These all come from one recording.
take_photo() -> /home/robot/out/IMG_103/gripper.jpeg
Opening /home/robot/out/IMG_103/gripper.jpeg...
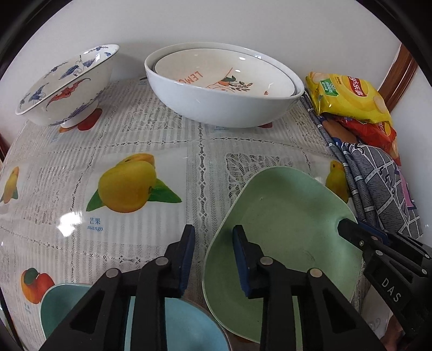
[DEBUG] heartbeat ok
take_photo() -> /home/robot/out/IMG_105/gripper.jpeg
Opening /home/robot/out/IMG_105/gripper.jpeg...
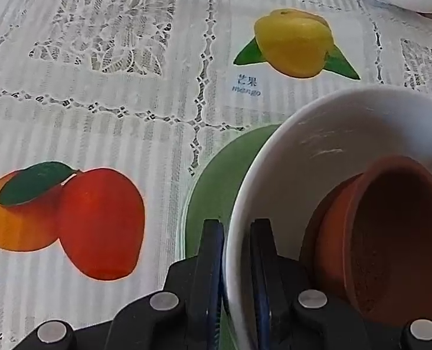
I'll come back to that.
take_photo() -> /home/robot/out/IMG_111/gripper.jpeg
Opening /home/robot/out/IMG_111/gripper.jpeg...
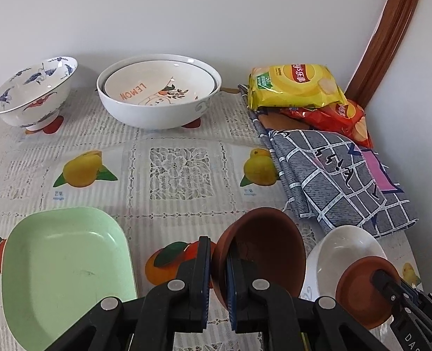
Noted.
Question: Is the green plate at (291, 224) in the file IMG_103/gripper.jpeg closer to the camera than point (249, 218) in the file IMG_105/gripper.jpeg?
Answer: No.

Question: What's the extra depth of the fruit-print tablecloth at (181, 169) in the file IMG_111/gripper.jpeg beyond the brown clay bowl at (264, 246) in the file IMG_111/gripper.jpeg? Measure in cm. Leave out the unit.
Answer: 13.8

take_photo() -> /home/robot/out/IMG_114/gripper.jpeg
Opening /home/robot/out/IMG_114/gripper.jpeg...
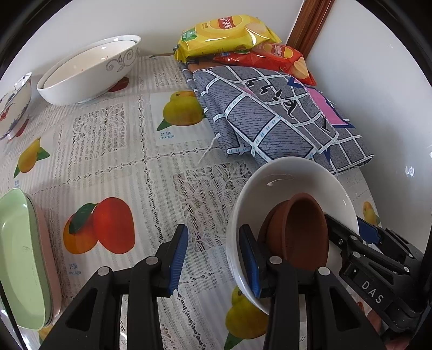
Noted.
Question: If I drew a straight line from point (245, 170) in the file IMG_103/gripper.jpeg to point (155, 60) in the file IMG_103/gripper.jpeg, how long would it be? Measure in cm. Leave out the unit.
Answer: 17.6

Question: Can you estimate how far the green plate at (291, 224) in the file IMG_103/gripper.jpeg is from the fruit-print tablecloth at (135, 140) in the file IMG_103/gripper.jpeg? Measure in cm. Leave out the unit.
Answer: 18.2

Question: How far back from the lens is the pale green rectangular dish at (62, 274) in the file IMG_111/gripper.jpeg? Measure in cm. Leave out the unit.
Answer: 15.2

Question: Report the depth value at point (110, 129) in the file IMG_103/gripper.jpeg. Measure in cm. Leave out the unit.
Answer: 16.8

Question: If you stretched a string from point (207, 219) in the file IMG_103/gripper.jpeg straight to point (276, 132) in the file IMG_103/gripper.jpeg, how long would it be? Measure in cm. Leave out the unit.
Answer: 14.7

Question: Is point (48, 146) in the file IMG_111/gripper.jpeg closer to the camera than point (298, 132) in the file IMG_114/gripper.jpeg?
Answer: No.

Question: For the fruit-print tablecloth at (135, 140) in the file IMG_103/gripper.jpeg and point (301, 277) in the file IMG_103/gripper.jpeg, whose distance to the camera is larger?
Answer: fruit-print tablecloth at (135, 140) in the file IMG_103/gripper.jpeg

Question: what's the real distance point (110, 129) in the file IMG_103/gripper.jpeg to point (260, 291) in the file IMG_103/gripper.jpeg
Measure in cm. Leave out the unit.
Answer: 21.8

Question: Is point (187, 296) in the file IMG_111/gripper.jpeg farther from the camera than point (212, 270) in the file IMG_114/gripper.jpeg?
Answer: No.

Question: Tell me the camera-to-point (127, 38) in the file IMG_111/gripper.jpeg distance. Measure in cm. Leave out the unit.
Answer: 33.0

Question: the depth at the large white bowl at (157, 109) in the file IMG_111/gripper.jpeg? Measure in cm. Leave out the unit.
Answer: 24.9

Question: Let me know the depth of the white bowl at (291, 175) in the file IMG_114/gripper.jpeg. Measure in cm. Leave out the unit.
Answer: 12.3

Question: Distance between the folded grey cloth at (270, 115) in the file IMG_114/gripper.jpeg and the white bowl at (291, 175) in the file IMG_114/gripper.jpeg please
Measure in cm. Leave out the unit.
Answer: 5.5

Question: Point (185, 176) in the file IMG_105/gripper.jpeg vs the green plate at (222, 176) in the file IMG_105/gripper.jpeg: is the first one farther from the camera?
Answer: Yes.

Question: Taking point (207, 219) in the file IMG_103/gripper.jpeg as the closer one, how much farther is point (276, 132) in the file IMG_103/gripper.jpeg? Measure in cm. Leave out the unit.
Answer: 6.4

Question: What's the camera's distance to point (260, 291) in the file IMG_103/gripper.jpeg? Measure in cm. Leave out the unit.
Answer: 6.4

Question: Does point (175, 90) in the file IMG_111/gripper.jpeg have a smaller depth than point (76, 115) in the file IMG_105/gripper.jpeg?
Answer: No.

